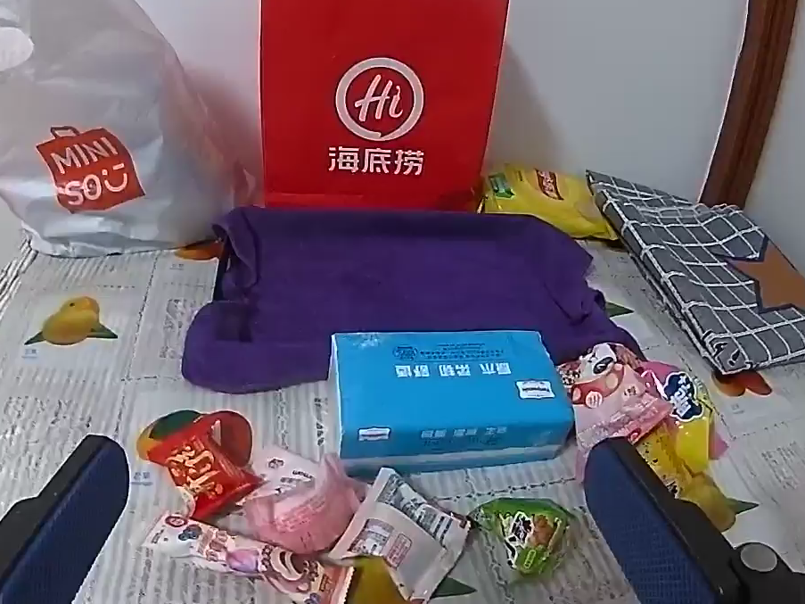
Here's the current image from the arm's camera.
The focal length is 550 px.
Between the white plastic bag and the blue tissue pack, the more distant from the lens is the white plastic bag.
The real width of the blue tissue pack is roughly 0.09 meters.
